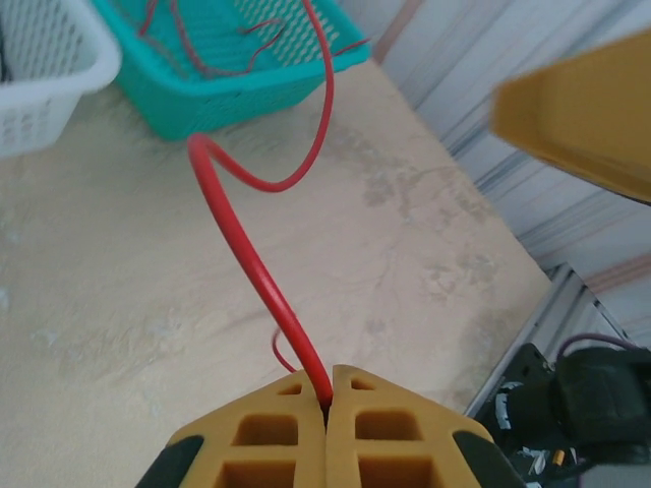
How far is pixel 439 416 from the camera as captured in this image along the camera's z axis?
0.068 m

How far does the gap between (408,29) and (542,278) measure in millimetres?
449

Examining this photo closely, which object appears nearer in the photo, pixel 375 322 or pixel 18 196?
pixel 18 196

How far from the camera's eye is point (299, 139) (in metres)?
0.470

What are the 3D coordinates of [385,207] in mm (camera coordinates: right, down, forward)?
(78, -41, 486)

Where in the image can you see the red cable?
(255, 268)

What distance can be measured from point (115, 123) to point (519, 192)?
576mm

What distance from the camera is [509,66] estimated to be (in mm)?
575

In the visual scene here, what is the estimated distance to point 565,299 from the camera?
0.575m

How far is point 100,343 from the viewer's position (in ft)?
0.911

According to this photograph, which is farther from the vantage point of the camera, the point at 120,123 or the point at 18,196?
the point at 120,123

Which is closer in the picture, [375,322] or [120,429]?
[120,429]

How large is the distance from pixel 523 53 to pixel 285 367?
0.539 m

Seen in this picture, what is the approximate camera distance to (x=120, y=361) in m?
0.278

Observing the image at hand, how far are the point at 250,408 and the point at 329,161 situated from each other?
425mm

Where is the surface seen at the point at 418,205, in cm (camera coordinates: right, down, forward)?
(12.7, -4.6, 51.7)

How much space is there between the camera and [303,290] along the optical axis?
0.377 m

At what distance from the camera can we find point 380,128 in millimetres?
560
